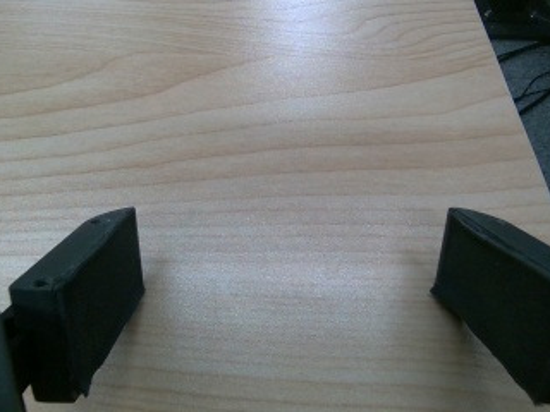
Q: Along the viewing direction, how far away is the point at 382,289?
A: Approx. 4.3 inches.
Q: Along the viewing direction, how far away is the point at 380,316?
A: Approx. 4.1 inches.
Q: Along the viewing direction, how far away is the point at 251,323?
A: Approx. 4.0 inches.
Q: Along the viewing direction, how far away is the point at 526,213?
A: Approx. 4.9 inches.
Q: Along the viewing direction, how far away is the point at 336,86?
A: Approx. 5.7 inches.
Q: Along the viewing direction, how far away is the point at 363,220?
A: Approx. 4.7 inches.
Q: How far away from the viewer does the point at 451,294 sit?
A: Approx. 3.7 inches.
